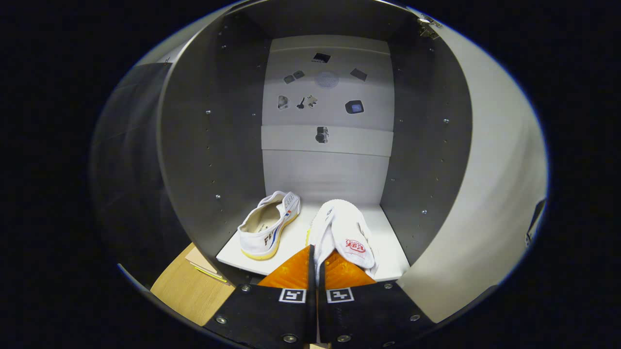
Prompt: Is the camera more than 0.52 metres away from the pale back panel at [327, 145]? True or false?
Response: false

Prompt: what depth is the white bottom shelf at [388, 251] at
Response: It's about 0.25 metres away.

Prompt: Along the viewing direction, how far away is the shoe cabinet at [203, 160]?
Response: 0.20 metres or so.

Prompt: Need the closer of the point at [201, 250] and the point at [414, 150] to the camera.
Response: The closer one is the point at [201, 250].

